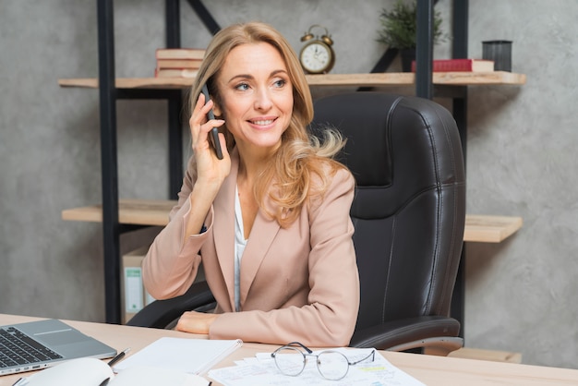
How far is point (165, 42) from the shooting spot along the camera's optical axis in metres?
3.21

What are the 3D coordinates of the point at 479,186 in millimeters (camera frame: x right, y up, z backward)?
(701, 25, -2848)

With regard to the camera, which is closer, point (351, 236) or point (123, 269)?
point (351, 236)

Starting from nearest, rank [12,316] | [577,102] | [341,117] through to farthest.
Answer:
[12,316]
[341,117]
[577,102]

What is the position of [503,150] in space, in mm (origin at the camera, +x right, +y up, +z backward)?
(776, 155, -2799)

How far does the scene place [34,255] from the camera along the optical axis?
144 inches

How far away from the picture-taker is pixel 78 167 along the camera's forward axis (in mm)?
3482

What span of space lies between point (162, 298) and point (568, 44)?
5.65ft

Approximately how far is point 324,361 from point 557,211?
1844 millimetres

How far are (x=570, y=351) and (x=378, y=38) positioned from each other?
134 cm

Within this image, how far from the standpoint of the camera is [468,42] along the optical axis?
2791mm

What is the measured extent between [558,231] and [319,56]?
3.45 feet

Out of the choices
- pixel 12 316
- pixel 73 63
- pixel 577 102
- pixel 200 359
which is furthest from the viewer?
pixel 73 63

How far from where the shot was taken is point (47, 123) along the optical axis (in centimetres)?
352

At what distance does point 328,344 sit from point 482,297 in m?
1.63

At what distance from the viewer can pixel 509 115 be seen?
9.11ft

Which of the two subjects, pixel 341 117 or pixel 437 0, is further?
pixel 437 0

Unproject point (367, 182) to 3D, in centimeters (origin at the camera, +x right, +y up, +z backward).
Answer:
(19, 3, -184)

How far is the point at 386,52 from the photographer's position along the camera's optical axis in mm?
2877

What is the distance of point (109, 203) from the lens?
286 cm

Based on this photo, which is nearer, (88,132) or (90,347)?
(90,347)

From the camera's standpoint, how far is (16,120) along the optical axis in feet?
11.8

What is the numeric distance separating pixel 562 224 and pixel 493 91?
53 cm
